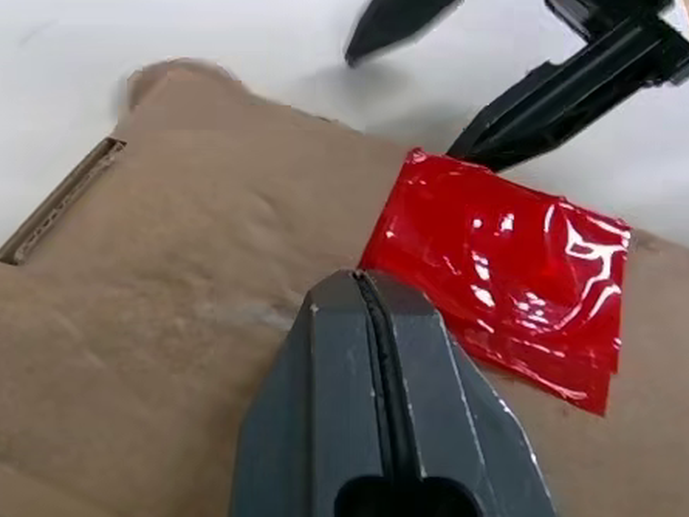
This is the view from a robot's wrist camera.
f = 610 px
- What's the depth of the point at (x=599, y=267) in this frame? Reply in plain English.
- Somewhere near 0.115 metres.
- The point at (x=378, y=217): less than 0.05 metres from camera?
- No
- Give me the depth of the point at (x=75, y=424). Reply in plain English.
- Looks like 0.088 metres.
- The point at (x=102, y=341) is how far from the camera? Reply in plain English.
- That's 0.097 metres.
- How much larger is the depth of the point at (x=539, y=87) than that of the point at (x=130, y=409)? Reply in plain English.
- I'd say 0.089 metres.
